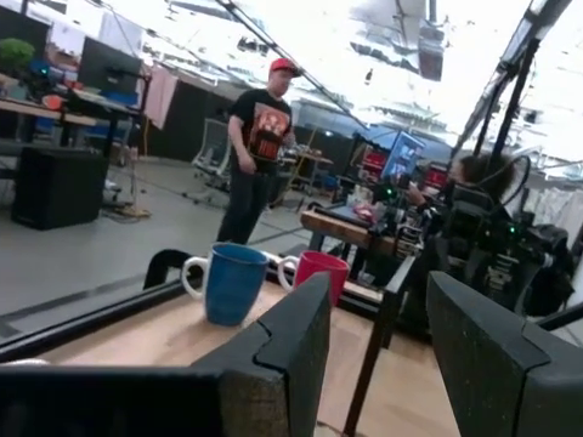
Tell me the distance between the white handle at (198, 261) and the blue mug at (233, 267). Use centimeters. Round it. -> 6 cm
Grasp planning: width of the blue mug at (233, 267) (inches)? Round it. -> 4 in
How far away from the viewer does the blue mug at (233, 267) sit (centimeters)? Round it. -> 54 cm
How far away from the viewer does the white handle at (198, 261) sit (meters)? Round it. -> 0.56 m
